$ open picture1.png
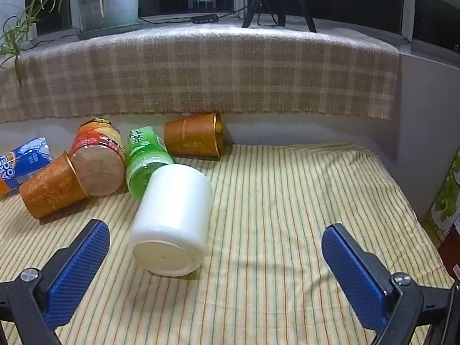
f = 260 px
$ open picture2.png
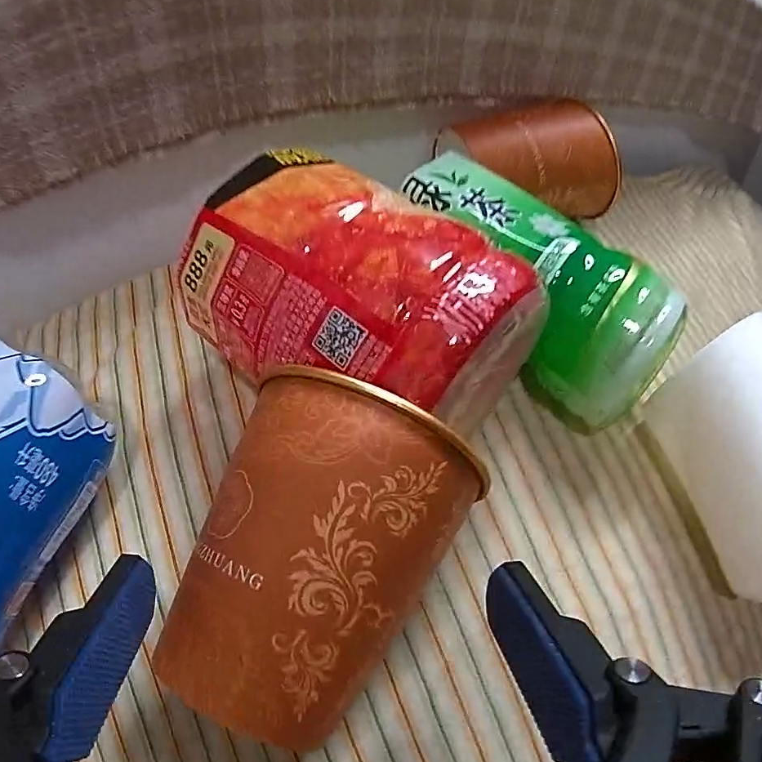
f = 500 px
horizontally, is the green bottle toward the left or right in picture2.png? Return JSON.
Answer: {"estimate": "right"}
